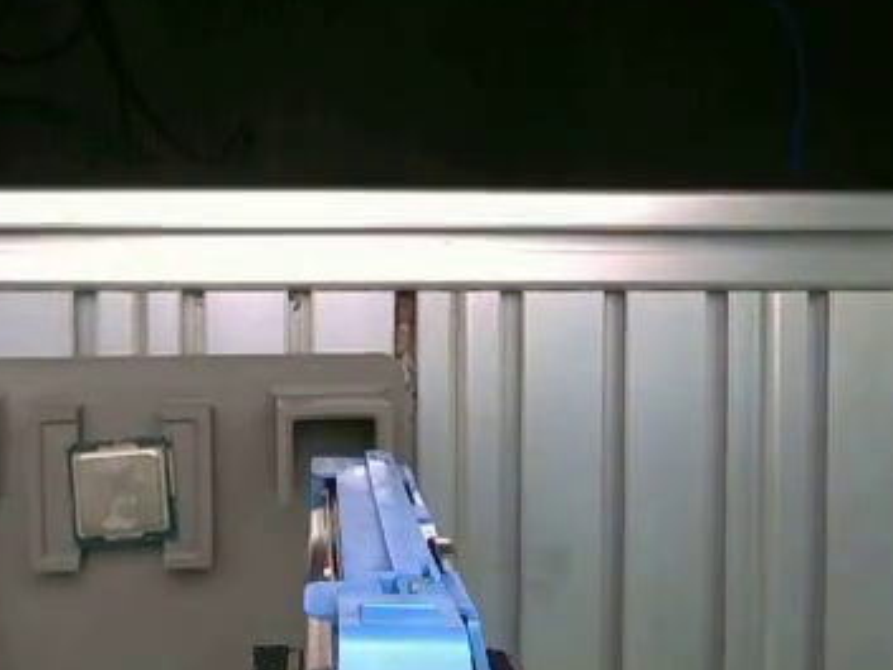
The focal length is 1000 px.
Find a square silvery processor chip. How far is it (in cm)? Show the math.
Pixel: (117, 479)
Endpoints: (120, 444), (125, 542)
Size in the image = √((125 − 120)² + (542 − 444)²) = 98 px
Physical size ≈ 3.5 cm
Distance from the camera = focal length × physical size / size in the image = 1000 × 3.5 / 98 = 35.7 cm
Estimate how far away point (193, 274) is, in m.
0.376
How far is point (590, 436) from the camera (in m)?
0.382
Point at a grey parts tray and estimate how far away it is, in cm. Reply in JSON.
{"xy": [46, 613], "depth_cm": 36.6}
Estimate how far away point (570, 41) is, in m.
1.227
